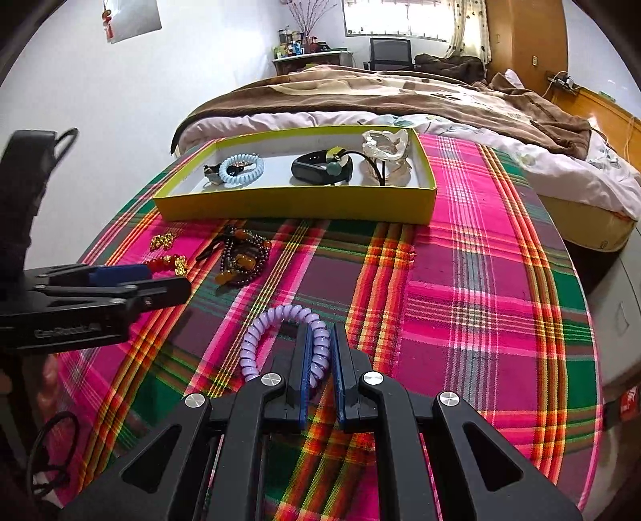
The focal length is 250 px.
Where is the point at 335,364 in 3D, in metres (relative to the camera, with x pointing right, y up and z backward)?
(0.007, -0.037, -0.092)

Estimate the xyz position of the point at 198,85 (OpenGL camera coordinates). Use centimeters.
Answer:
(-86.0, 131.6, -124.1)

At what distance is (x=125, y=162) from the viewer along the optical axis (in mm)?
972

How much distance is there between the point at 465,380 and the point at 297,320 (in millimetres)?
99

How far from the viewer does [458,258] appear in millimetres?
159

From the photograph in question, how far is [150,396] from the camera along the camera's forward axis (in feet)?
0.379

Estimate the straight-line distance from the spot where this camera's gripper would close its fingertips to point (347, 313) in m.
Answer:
0.024

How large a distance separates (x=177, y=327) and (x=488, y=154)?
425 mm

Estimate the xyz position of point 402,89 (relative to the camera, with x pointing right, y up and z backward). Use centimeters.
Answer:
(35.9, 77.2, -81.3)

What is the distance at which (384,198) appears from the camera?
6.77 inches

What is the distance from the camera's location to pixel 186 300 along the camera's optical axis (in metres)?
0.149

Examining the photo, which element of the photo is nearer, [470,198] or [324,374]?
[324,374]

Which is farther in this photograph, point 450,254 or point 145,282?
point 450,254

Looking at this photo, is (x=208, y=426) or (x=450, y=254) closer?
(x=208, y=426)

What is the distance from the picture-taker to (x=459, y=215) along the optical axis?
7.46 inches

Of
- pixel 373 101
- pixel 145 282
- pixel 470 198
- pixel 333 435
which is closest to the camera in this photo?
pixel 333 435

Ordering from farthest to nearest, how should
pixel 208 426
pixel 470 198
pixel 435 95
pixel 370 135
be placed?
pixel 435 95, pixel 370 135, pixel 470 198, pixel 208 426

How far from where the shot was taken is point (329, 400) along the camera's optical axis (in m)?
0.111

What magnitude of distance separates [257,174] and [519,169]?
14.08 inches

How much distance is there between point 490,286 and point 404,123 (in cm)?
54.9

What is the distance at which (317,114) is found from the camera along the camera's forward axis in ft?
1.978

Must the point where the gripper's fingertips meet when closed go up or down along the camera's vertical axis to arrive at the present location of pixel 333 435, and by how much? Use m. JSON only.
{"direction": "down", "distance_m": 0.043}

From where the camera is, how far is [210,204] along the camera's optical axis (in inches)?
8.23

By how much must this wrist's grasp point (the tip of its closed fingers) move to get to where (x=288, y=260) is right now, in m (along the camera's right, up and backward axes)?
(-0.023, 0.042, -0.048)

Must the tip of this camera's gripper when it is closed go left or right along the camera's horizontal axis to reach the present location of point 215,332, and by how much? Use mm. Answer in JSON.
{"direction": "left", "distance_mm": 67}

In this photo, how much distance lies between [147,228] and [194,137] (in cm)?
66.3

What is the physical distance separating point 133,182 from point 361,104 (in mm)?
1288
